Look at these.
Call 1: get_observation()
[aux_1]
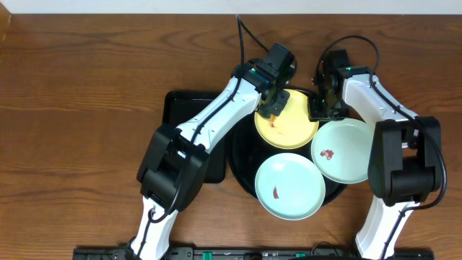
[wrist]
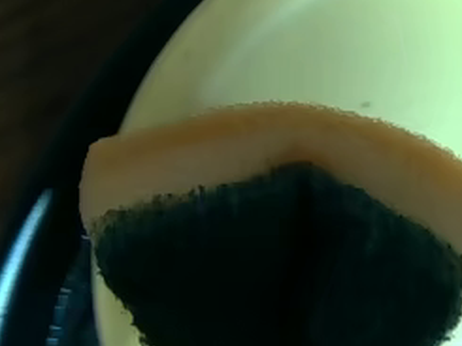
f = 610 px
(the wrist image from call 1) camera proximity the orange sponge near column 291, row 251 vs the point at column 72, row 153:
orange sponge near column 291, row 251
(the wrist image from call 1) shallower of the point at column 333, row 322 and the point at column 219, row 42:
point at column 333, row 322
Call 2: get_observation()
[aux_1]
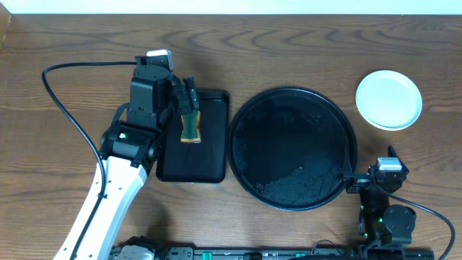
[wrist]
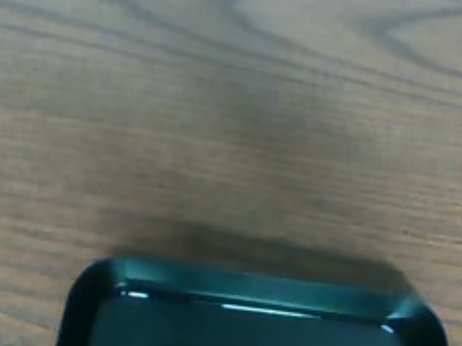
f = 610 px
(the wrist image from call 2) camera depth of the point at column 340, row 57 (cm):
42
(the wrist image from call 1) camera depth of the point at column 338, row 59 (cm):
16
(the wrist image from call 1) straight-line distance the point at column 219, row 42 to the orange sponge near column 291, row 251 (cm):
10
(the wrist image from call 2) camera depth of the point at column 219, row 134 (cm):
39
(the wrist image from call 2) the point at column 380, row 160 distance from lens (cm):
39
